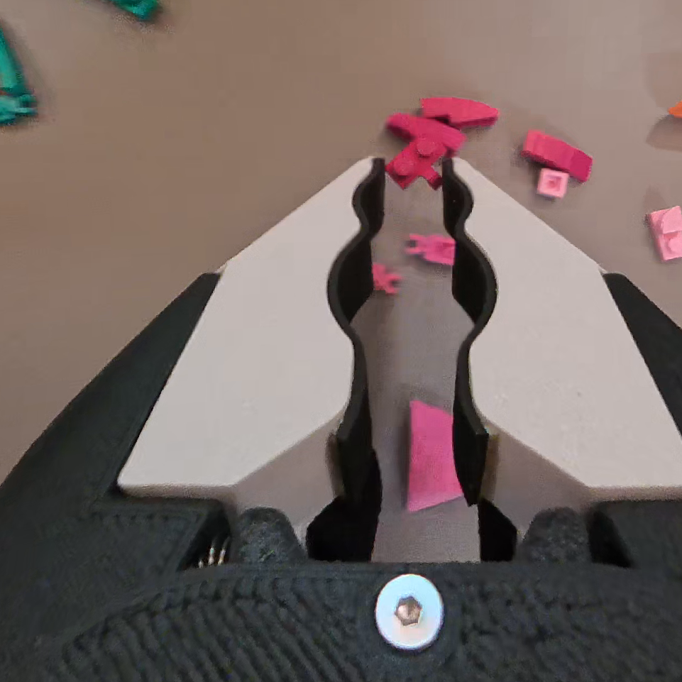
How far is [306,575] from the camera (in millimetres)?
59

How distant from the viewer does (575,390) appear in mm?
75

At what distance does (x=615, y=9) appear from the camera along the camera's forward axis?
0.17 metres

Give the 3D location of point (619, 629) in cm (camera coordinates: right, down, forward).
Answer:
(2.4, 2.4, 5.3)

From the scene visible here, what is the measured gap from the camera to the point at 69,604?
65mm

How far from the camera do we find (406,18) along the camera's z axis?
17.3 cm

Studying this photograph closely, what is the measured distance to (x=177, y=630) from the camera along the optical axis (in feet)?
0.19

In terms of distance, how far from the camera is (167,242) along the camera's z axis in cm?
18.3

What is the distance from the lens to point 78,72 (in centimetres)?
18.3

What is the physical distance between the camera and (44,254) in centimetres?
18.6
